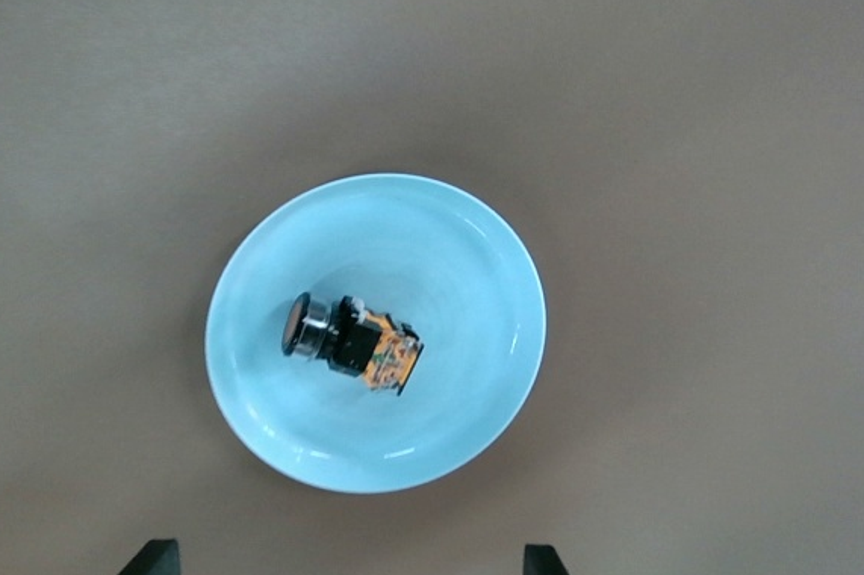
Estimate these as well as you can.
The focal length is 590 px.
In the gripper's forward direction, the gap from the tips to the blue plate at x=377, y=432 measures 192 millimetres.
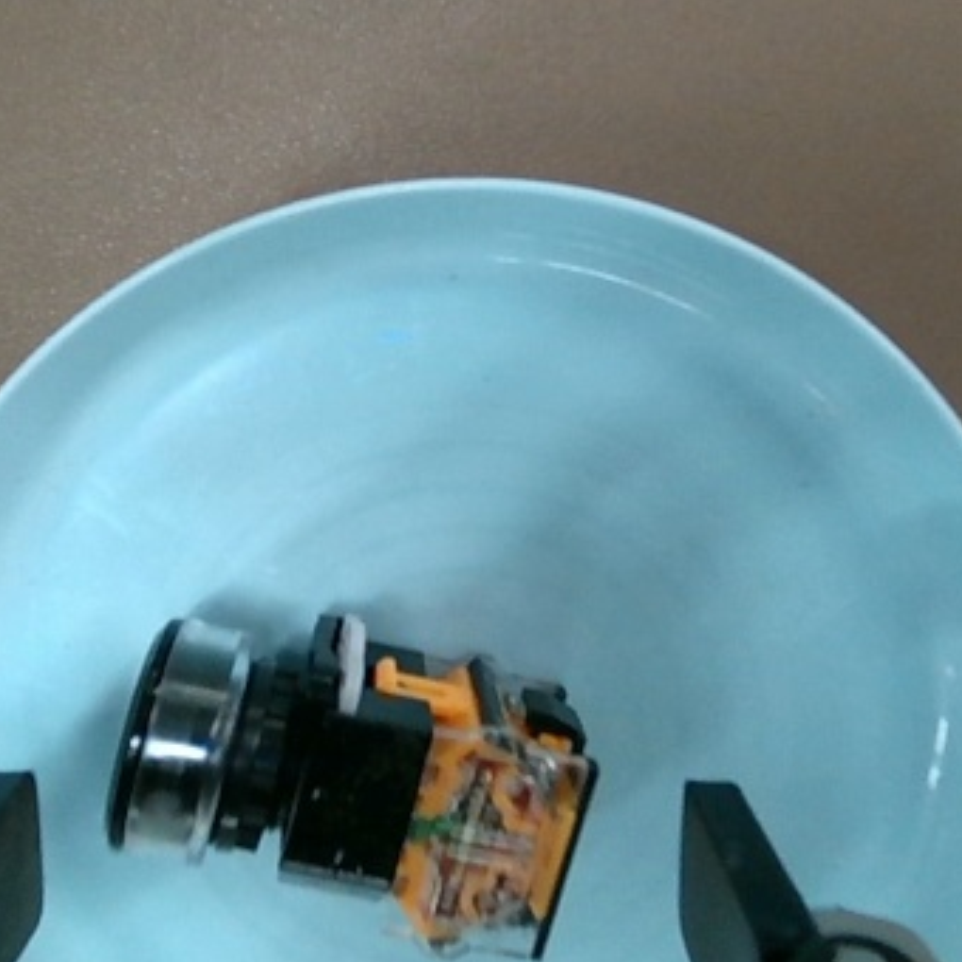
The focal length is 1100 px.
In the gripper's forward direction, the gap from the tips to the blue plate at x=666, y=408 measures 22 millimetres.
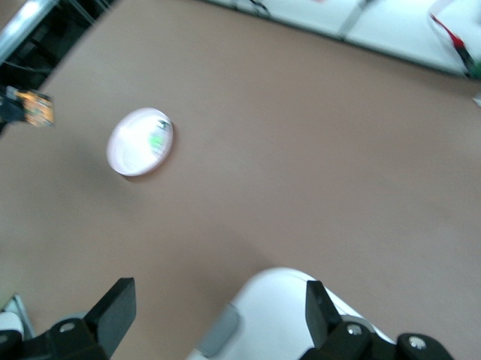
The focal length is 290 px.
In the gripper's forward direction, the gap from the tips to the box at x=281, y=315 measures 140 millimetres.
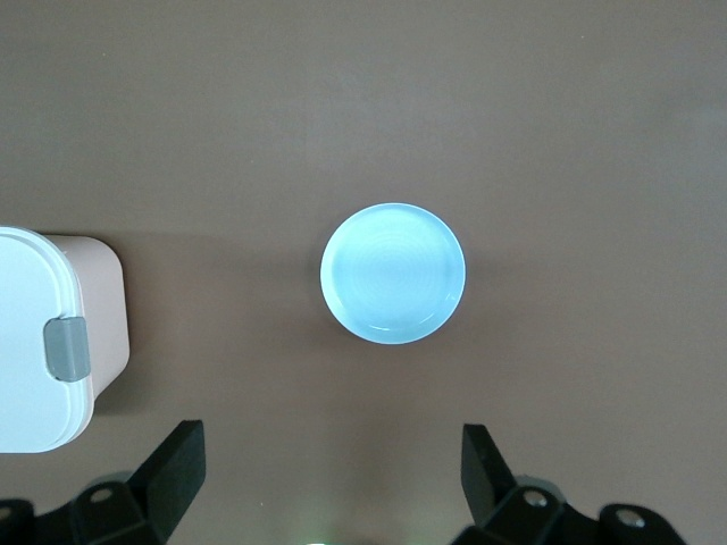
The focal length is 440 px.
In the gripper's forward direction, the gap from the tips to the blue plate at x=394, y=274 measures 419 millimetres.
